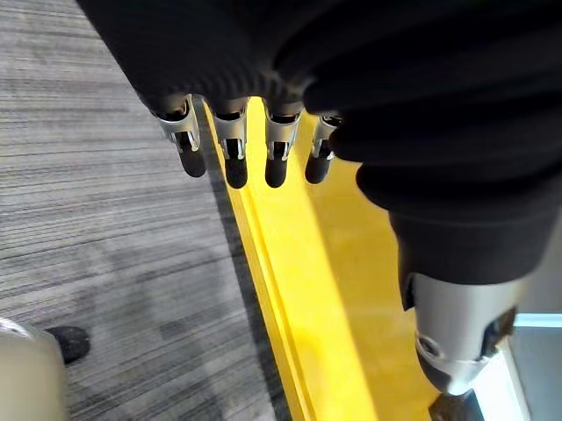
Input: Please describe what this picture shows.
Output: The picture shows a black and silver robotic hand with its fingers extended over a bright yellow surface, beside a grey streaked floor.
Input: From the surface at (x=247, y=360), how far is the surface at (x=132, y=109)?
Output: ~23.4 inches
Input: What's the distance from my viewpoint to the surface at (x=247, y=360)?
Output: ~22.7 inches
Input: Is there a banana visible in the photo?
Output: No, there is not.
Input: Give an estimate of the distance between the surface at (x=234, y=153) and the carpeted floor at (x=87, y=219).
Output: ~18.9 inches
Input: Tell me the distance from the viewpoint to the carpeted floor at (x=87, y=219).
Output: ~19.4 inches
